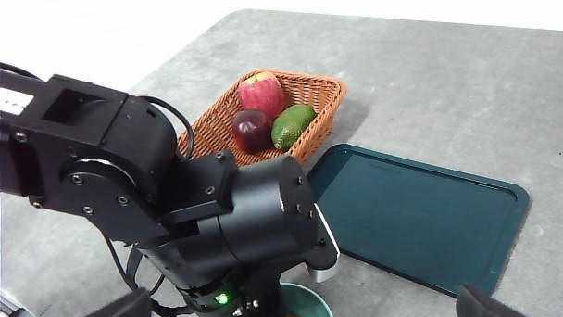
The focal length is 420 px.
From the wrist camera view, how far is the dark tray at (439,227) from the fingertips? Around 38.6 centimetres, I'd say.
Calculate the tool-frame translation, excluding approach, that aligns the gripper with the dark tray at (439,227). The gripper should go 15.5 centimetres to the right and 13.1 centimetres down.
